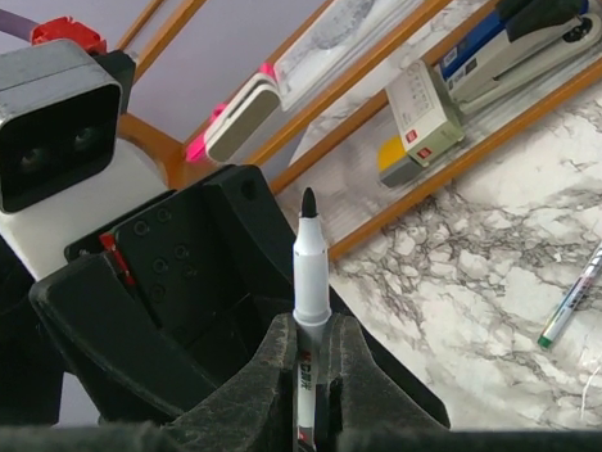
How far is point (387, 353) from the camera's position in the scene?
7.67 inches

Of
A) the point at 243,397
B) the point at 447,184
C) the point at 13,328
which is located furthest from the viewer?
the point at 447,184

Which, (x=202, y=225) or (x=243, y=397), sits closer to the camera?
(x=243, y=397)

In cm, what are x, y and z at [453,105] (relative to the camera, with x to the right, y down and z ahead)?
(16.2, -12.6, 58.4)

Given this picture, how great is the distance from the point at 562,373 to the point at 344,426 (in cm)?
40.4

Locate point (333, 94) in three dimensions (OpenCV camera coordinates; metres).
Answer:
(0.031, -0.122, 0.525)

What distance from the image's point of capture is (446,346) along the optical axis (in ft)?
1.657

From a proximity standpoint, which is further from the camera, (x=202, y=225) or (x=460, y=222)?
(x=460, y=222)

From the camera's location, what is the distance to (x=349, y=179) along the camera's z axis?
0.711 m

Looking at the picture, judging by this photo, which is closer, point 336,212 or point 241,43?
point 336,212

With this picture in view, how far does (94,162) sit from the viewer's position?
19.5 centimetres

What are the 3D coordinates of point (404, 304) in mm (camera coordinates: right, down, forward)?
(107, 81, 562)

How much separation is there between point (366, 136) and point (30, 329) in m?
0.537

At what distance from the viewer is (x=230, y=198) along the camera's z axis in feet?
0.668

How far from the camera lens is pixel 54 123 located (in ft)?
0.555

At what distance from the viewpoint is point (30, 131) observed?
0.165 m

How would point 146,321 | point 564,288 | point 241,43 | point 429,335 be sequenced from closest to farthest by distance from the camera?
point 146,321, point 564,288, point 429,335, point 241,43

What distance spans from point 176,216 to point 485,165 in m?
0.429

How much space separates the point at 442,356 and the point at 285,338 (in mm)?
419

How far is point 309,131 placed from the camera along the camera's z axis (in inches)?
32.74

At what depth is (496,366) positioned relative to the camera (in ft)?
1.509

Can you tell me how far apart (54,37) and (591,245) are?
1.362ft

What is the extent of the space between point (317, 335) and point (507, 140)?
0.481 meters
